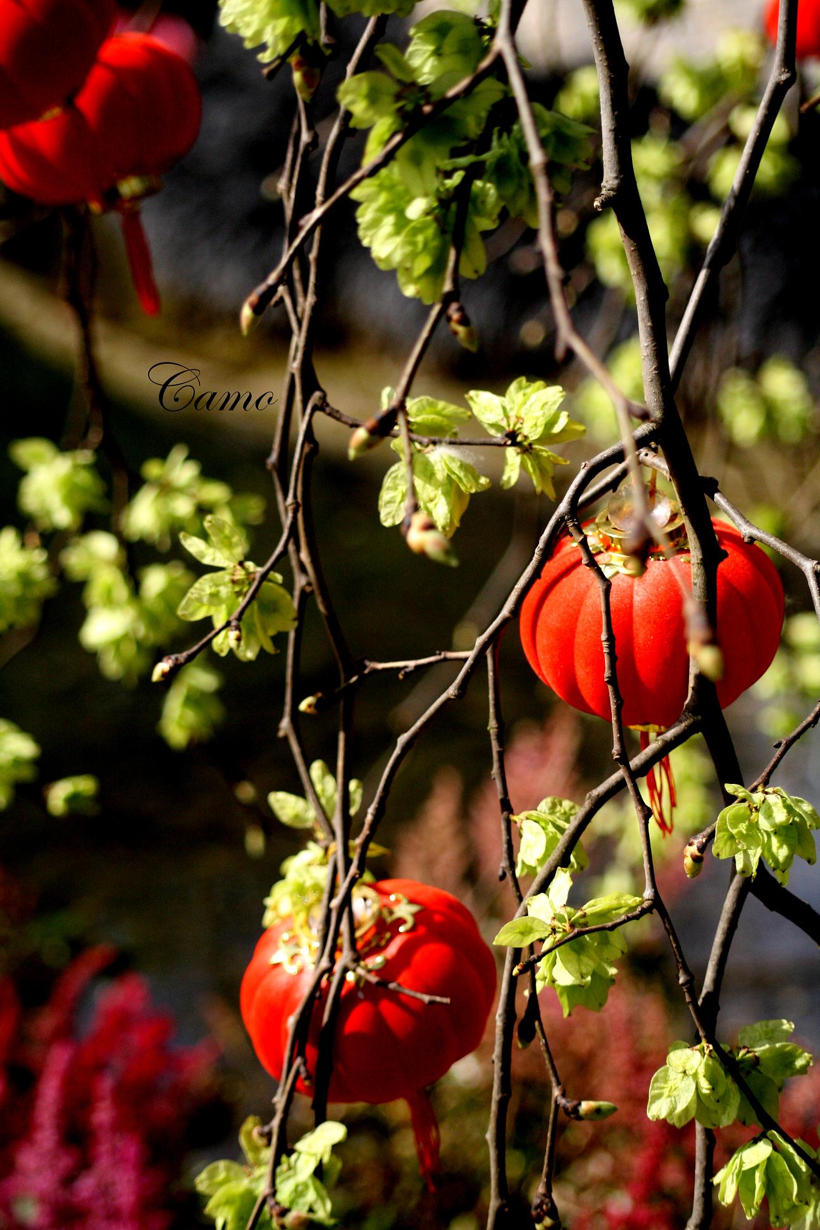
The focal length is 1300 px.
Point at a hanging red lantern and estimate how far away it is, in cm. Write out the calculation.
Pixel: (648, 626)
Opposite edges: (522, 641), (781, 612)
Apparent size = √((781 - 522)² + (641 - 612)²) = 261 px
Real size ≈ 7.7 cm
Depth = focal length · real size / apparent size = 1300 · 7.7 / 261 = 38.4 cm
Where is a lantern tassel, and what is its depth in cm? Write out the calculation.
Pixel: (140, 262)
Opposite edges: (128, 209), (152, 315)
Apparent size = √((152 - 128)² + (315 - 209)²) = 109 px
Real size ≈ 4.5 cm
Depth = focal length · real size / apparent size = 1300 · 4.5 / 109 = 53.7 cm
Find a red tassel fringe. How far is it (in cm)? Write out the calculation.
Pixel: (658, 790)
Opposite edges: (647, 731), (668, 833)
Apparent size = √((668 - 647)² + (833 - 731)²) = 104 px
Real size ≈ 3.6 cm
Depth = focal length · real size / apparent size = 1300 · 3.6 / 104 = 45.0 cm
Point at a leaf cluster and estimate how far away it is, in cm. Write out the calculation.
Pixel: (447, 155)
Opposite edges: (434, 300), (456, 12)
Apparent size = √((456 - 434)² + (300 - 12)²) = 289 px
Real size ≈ 7.8 cm
Depth = focal length · real size / apparent size = 1300 · 7.8 / 289 = 35.1 cm
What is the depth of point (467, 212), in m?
0.357
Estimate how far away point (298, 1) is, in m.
0.367
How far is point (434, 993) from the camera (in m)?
0.425
